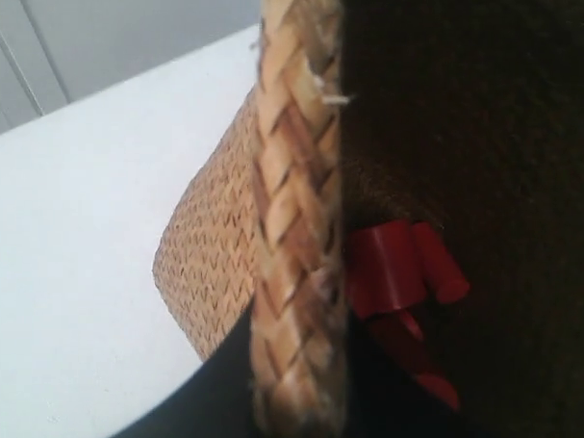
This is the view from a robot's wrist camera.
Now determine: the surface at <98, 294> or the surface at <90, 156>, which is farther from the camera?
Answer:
the surface at <90, 156>
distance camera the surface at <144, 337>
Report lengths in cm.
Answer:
approximately 40.9 centimeters
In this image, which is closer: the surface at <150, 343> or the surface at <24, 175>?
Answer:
the surface at <150, 343>
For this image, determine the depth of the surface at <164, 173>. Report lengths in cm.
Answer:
approximately 52.6 centimeters
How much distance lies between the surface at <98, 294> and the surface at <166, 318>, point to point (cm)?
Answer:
approximately 7.1 centimeters
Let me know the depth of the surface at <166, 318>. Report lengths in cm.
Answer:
approximately 42.0 centimeters
